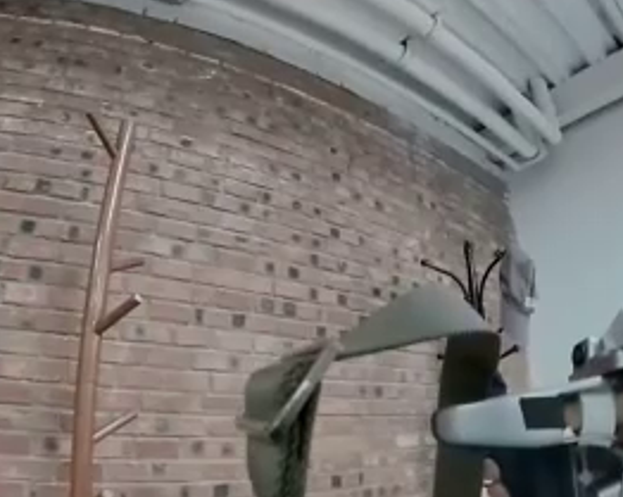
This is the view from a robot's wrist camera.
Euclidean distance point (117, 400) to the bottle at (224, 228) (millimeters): Not in frame.
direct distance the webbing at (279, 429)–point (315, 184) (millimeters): 1256
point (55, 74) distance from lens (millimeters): 940
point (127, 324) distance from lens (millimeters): 801
